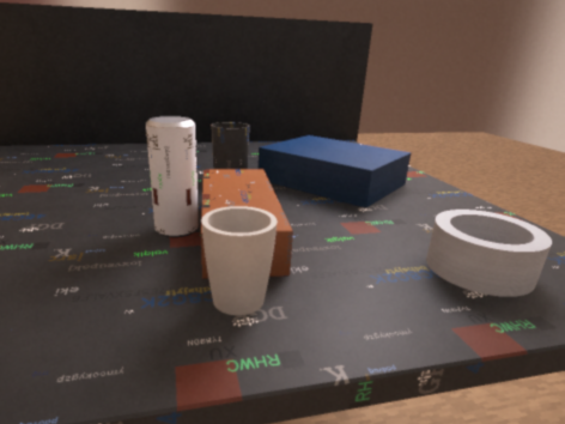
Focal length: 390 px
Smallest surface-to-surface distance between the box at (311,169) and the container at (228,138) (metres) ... 0.017
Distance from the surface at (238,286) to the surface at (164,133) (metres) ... 0.195
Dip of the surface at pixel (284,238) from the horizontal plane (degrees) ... 90
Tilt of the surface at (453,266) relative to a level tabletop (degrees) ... 90
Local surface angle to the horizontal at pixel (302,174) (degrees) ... 90
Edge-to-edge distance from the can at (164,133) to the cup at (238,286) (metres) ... 0.113
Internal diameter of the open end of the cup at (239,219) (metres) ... 0.052
